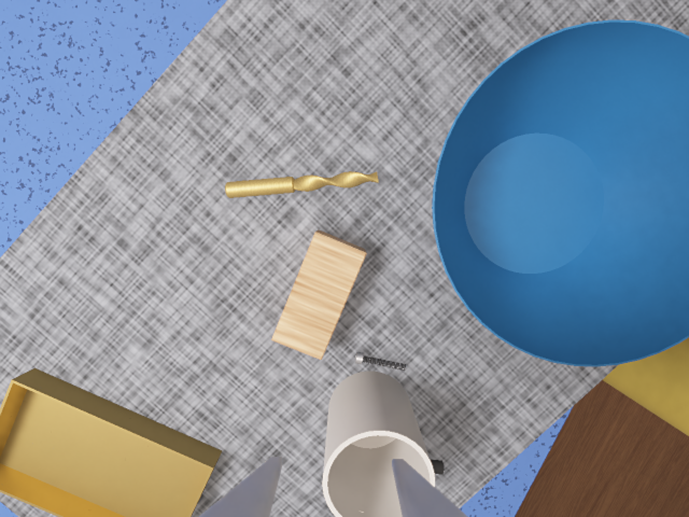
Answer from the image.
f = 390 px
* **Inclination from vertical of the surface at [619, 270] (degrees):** 32 deg
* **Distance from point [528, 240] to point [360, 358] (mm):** 162 mm
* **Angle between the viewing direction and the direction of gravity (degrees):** 7 deg
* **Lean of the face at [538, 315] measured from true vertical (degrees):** 30 deg
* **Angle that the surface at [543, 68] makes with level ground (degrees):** 65 deg
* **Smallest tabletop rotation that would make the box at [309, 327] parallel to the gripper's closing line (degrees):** 69 deg
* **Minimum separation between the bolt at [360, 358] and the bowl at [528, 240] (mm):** 89 mm
